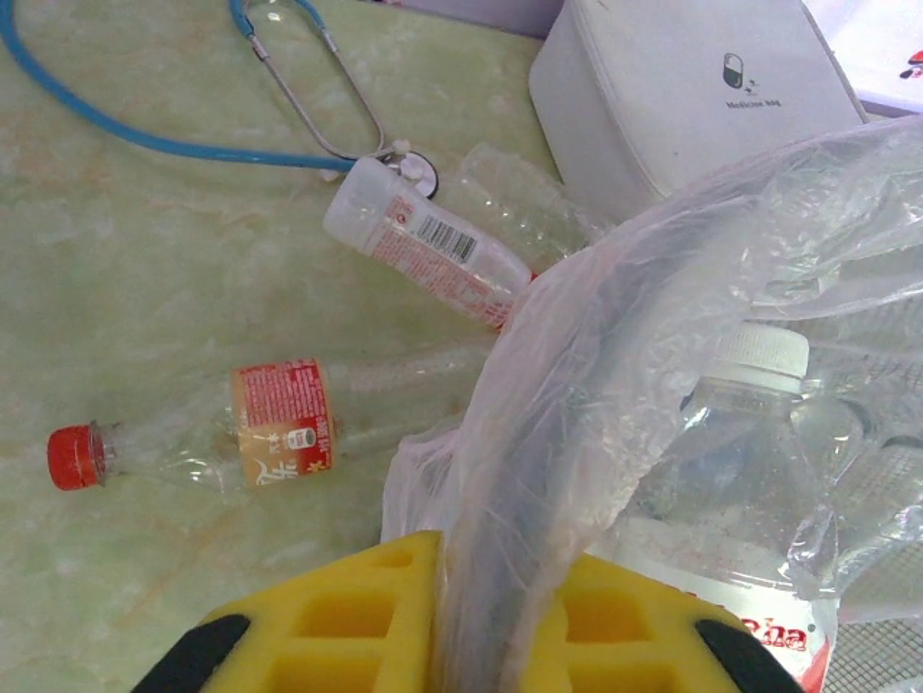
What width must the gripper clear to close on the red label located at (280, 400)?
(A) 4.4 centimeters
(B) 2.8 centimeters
A
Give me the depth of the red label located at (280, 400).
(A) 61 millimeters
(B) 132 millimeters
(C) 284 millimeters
C
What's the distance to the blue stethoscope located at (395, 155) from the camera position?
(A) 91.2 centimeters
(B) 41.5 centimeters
B
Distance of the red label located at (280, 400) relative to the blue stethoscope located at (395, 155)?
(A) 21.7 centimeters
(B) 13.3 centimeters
A
